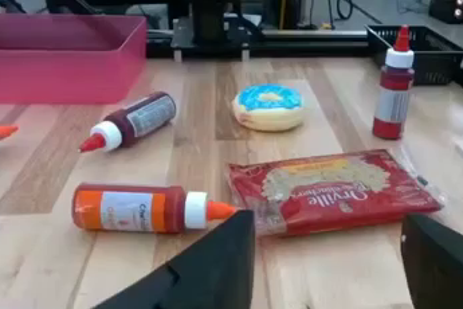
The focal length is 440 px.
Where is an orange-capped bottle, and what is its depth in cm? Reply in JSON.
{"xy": [110, 207], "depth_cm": 31.3}
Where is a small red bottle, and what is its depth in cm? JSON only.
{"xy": [132, 121], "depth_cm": 43.5}
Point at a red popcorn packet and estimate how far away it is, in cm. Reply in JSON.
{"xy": [332, 192], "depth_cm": 35.9}
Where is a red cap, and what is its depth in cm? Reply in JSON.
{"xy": [400, 46], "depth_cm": 44.7}
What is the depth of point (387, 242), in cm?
33.4
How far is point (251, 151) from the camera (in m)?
0.450
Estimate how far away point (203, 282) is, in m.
0.069
